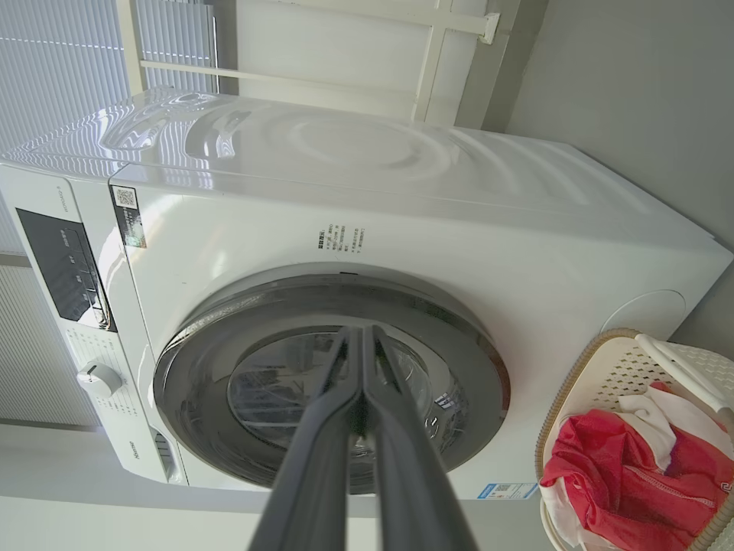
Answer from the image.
So how far away from us is the QR sticker @ column 128, row 216 in this picture?
Roughly 38.9 centimeters.
Report the depth value at the point at column 93, row 263.
Roughly 41.7 centimeters.
How far is it from the control panel @ column 66, row 267 over to the point at column 316, row 295?
Roughly 30.6 centimeters.
From the camera, how far is the point at column 527, row 516?
Roughly 78.7 centimeters.
From this vantage point, how far off is the point at column 384, row 300?
Roughly 40.1 centimeters.
From where the camera stands, is the point at column 414, row 105 or the control panel @ column 66, row 267 closer?
The control panel @ column 66, row 267.
Where along the depth axis is the point at column 523, row 70, counting from the camera?
Roughly 109.4 centimeters.
